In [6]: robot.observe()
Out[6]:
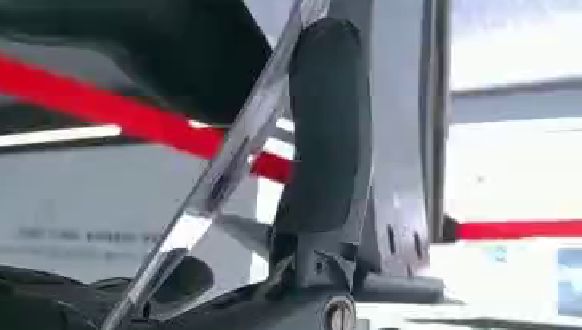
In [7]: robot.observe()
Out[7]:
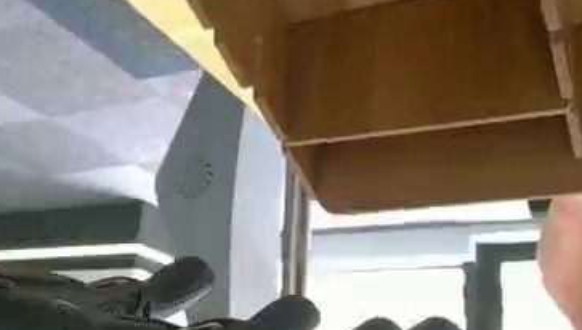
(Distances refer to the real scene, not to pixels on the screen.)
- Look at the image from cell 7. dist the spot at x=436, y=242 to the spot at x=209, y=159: 2.15 metres.
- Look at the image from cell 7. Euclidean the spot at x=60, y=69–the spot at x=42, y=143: 0.65 metres.
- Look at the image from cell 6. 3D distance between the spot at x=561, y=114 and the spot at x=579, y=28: 0.71 metres.
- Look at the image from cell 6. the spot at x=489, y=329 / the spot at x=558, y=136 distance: 1.01 metres.
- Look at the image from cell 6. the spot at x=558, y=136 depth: 3.43 metres.
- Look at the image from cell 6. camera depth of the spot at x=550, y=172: 3.43 metres.
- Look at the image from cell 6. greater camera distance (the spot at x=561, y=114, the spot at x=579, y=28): The spot at x=561, y=114.
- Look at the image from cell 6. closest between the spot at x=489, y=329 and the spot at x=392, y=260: The spot at x=392, y=260.
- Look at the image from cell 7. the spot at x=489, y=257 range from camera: 3.40 metres.
